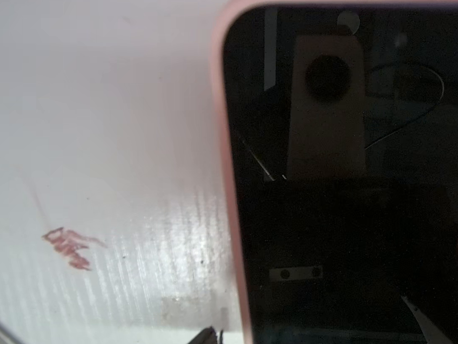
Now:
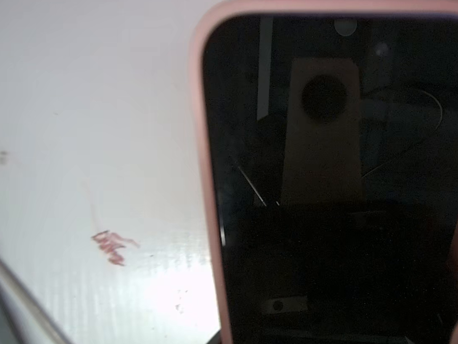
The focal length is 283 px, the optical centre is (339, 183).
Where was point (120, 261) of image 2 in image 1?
[85, 265]
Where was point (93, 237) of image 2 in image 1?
[45, 236]
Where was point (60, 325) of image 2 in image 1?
[24, 340]
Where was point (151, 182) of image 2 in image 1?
[111, 163]
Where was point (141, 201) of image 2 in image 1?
[101, 188]
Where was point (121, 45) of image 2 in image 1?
out of view
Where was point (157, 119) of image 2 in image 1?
[106, 73]
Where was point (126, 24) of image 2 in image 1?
out of view
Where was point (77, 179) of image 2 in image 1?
[7, 161]
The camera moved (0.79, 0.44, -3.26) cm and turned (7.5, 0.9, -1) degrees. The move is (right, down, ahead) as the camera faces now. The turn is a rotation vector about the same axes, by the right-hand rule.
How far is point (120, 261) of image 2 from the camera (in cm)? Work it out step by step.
Same point in image 1: (85, 265)
Lens distortion: small, but non-square pixels can throw off triangulation
Depth by eye ≈ 11.9 cm
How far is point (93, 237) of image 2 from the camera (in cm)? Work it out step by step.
Same point in image 1: (45, 236)
Lens distortion: small
Without the rotation = (45, 236) rotated by (-7.5, -0.9, 1) degrees = (24, 271)
Disparity in x = 24 − 93 = -69 px
Pixels from centre = 24 − 339 = -315 px
Depth = (focal length × move right − pixels from centre × move ahead) / disparity = (283 × 0.79 − (-315) × (-3.26)) / (-69) = (223.57 − 1026.9) / (-69) = -803.33 / (-69) = 11.6 cm
